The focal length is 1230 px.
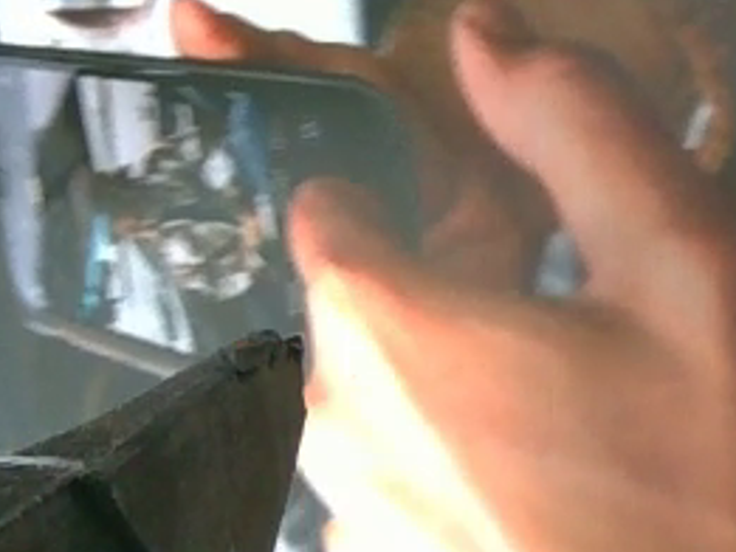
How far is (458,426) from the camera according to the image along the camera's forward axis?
0.224m

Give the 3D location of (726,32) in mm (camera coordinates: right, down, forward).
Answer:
(48, -33, 159)

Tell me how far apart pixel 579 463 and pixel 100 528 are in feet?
0.385

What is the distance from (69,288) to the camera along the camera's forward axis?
31.2cm

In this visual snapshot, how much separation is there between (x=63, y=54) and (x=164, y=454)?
188 millimetres

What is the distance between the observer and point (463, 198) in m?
0.206

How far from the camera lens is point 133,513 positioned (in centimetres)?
10.7

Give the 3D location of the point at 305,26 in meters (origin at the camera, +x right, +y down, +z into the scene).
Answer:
(-0.010, -0.044, 0.223)

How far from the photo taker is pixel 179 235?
0.272m

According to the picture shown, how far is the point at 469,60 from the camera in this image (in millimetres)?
196

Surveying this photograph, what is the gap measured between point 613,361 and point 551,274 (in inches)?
0.68

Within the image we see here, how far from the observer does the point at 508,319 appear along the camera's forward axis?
8.13 inches

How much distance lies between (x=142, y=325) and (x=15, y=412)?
7.8cm

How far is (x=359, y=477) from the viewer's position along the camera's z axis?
0.251 meters

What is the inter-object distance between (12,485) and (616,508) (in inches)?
4.79

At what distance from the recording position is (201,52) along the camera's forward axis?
0.247 meters

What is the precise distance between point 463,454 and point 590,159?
67mm

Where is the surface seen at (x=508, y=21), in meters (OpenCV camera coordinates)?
(0.022, -0.039, 0.188)
